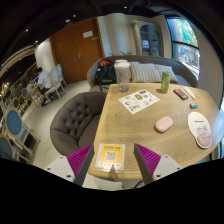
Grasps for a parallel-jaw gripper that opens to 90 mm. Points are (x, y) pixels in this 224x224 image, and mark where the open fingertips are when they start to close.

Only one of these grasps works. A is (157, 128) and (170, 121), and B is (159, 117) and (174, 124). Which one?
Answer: B

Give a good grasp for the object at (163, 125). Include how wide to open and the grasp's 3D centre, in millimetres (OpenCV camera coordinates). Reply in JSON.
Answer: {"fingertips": [[158, 119], [169, 130]], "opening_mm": 78, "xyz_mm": [233, 58, 339]}

